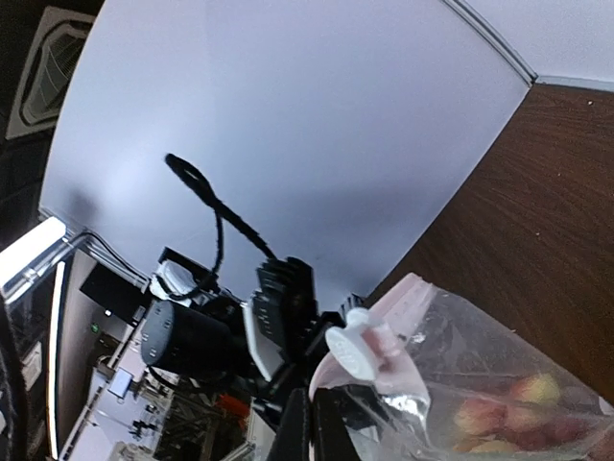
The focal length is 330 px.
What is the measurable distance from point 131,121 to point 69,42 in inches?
76.87

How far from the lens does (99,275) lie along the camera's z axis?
0.866m

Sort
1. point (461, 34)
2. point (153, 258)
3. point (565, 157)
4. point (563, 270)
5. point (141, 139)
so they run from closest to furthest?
point (563, 270), point (565, 157), point (461, 34), point (141, 139), point (153, 258)

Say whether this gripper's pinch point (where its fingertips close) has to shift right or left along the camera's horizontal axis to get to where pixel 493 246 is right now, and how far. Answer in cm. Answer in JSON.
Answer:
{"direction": "right", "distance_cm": 30.3}

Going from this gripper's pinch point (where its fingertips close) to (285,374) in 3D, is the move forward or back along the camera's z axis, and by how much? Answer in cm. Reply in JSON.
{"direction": "forward", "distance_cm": 11.0}

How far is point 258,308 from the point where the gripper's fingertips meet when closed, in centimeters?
9.3

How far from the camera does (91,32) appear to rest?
549mm

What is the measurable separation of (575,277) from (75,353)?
5.398 meters

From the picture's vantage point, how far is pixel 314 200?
736 millimetres

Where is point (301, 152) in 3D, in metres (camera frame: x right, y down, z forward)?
(-0.022, -0.164, 0.690)

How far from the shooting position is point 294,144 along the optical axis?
68.2 centimetres

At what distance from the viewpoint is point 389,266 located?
806 millimetres

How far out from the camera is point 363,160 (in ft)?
2.290

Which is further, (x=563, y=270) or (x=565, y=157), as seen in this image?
(x=565, y=157)

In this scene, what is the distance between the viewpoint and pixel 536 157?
1.566 feet

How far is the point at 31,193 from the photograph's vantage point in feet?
7.657

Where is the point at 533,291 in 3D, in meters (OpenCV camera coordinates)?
(0.305, 0.087, 0.370)

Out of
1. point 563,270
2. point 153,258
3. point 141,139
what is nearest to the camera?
point 563,270

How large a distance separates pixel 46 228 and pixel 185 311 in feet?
2.370

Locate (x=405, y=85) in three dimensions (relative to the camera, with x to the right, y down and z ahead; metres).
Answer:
(0.200, -0.304, 0.632)

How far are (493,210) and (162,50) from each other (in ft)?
2.442

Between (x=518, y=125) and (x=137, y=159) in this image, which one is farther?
(x=137, y=159)

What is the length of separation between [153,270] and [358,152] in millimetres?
615

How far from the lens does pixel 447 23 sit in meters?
0.572

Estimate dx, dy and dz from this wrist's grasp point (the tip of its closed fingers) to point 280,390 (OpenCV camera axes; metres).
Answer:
(-0.022, 0.050, 0.100)

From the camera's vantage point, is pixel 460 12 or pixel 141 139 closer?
pixel 460 12

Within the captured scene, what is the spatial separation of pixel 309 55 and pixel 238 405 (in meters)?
3.747
